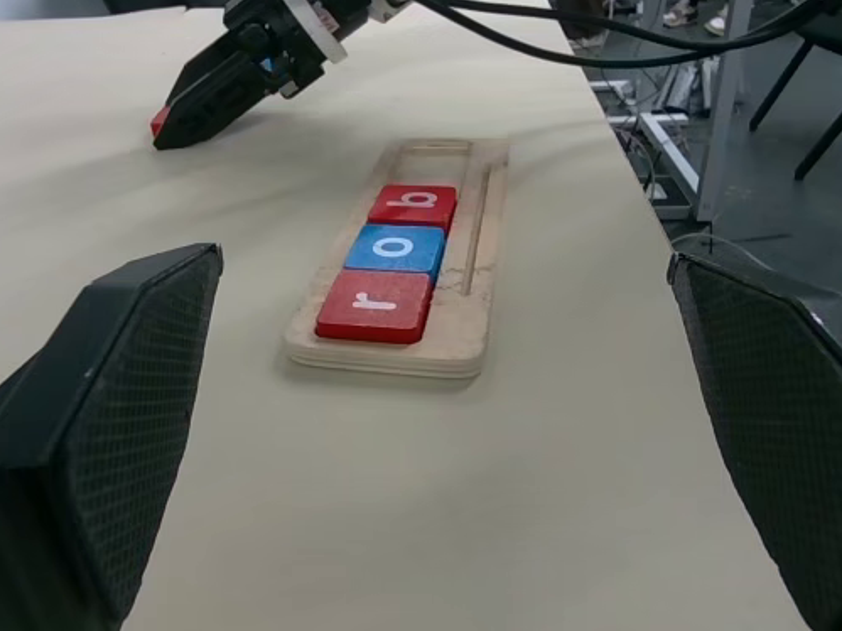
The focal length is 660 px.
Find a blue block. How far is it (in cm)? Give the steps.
Location: (412, 250)
Endpoints: (354, 243), (443, 254)
Apparent size = √((443 − 354)² + (254 − 243)²) = 90 px
Real size ≈ 3.1 cm
Depth = focal length × real size ÷ apparent size = 660 × 3.1 ÷ 90 = 22.7 cm
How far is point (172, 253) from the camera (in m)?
0.090
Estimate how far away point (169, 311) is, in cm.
7.8
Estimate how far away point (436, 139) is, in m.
0.317
